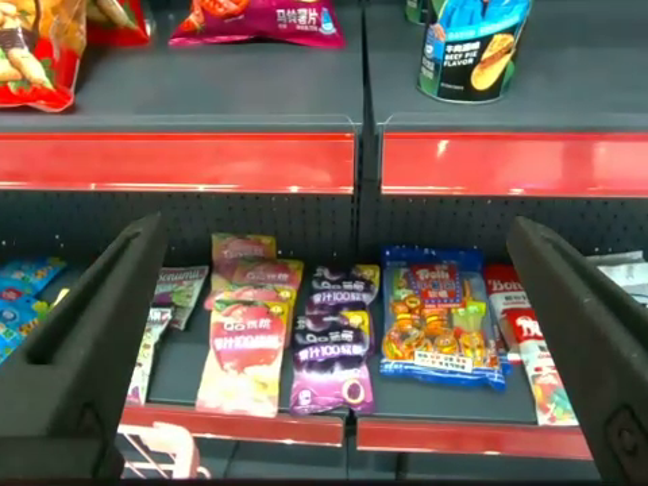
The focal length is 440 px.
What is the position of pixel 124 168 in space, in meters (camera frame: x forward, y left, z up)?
(0.304, 0.141, 0.053)

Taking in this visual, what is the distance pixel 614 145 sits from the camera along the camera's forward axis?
0.904 feet

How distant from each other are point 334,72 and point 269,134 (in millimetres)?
111

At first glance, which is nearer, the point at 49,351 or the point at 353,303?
the point at 49,351

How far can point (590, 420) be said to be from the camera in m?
0.093

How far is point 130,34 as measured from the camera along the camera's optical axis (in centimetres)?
43.3

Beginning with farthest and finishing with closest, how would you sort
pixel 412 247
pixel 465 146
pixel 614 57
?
pixel 412 247 > pixel 614 57 > pixel 465 146

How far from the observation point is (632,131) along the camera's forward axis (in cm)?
27.3

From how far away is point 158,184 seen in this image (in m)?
0.305

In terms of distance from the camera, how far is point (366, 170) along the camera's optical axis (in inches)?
11.73

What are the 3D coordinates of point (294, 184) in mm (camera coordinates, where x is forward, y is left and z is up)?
(295, 20, 39)

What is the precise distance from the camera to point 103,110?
0.319 meters

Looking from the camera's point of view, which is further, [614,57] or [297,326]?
[297,326]

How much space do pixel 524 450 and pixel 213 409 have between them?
0.408 meters

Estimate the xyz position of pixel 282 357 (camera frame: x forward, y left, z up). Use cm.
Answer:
(61.6, 5.9, -16.2)

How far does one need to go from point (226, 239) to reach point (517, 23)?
22.28 inches

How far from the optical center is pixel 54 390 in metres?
0.070

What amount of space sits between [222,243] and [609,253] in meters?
0.654

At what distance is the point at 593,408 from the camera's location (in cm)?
9.2

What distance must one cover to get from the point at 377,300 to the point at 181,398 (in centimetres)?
32.0

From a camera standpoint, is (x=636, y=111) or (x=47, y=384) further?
(x=636, y=111)

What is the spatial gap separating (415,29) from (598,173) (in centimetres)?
24.5

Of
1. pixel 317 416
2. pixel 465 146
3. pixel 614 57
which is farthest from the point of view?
pixel 317 416
